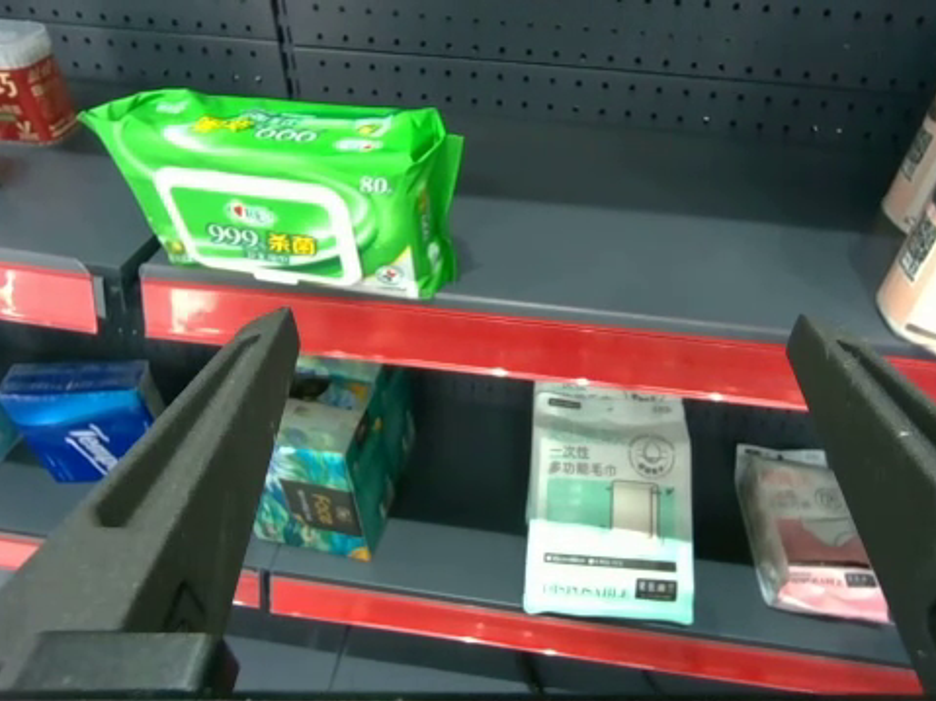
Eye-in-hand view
<question>What width must the gripper clear to close on the green pack located at (294, 192)?
(A) 10.1 centimetres (B) 5.0 centimetres (C) 2.5 centimetres</question>
<answer>A</answer>
<question>how far away is the green pack located at (294, 192) from the camera in this shot
(A) 6.9 centimetres (B) 3.2 centimetres (C) 14.9 centimetres (D) 32.4 centimetres</question>
<answer>D</answer>
<question>What's the physical length of the green pack located at (294, 192)?
(A) 17.1 centimetres (B) 33.7 centimetres (C) 47.2 centimetres (D) 24.0 centimetres</question>
<answer>A</answer>
